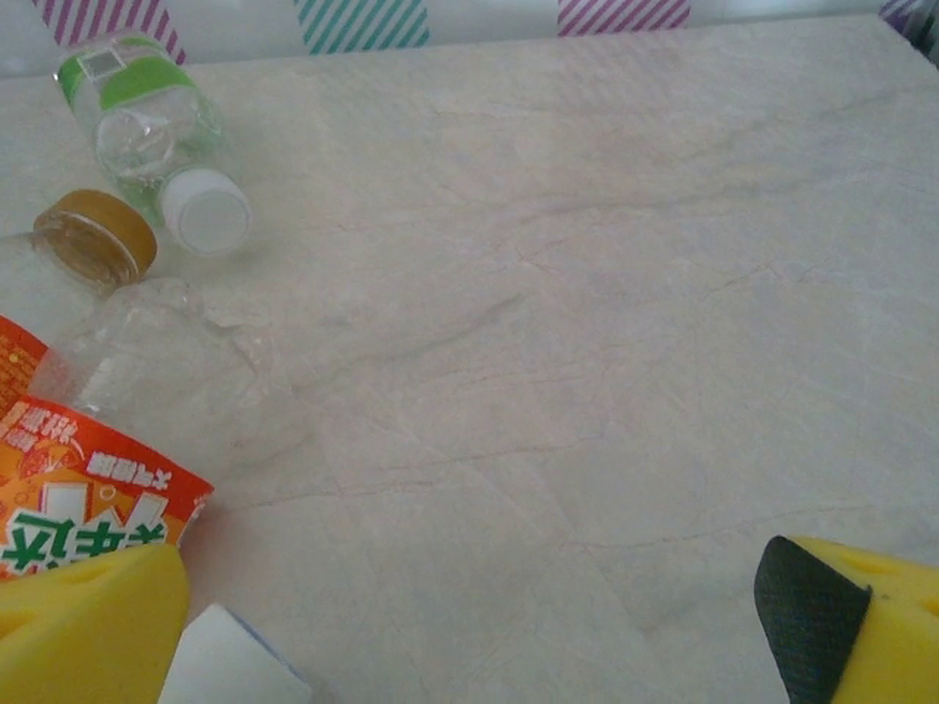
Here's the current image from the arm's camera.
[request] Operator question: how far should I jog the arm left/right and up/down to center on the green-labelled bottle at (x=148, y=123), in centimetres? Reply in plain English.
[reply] 13.5 centimetres to the left and 5.3 centimetres up, then it's aligned.
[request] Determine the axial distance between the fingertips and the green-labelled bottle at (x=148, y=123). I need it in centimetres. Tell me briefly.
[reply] Close to 19.0 centimetres.
